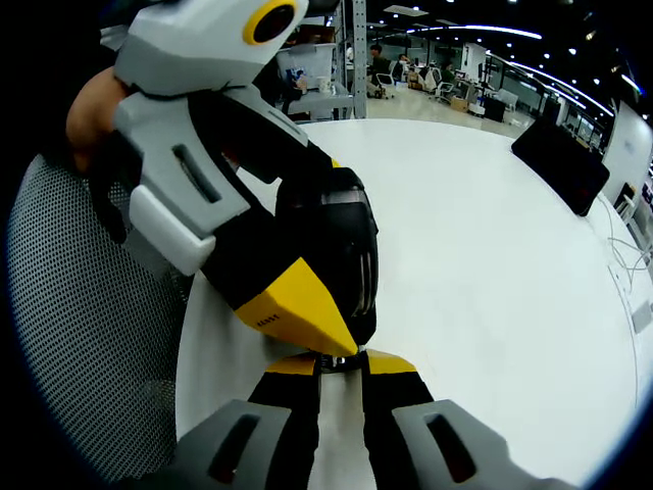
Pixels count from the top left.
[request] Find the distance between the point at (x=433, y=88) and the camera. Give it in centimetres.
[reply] roughly 336.6 cm
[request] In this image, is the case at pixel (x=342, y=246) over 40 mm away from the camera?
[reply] yes
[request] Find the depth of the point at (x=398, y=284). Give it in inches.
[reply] roughly 6.1 in
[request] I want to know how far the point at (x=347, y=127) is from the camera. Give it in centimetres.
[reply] roughly 36.3 cm
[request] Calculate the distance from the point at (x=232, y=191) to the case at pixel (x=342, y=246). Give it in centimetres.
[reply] roughly 4.6 cm
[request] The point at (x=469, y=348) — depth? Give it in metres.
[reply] roughly 0.119 m
